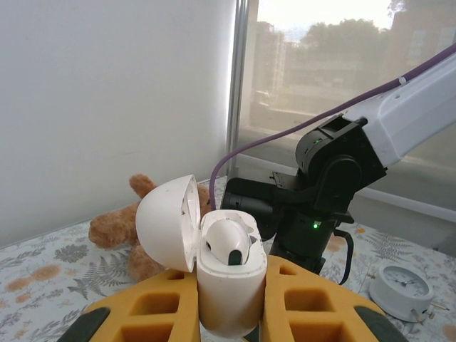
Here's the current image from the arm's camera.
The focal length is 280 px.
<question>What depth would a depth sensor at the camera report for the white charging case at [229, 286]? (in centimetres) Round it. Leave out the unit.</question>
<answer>7</answer>
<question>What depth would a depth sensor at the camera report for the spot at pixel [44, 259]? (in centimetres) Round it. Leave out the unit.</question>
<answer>51</answer>
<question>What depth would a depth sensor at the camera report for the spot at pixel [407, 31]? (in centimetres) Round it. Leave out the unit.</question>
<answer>67</answer>
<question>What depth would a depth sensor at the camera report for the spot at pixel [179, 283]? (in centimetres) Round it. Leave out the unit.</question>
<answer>8</answer>
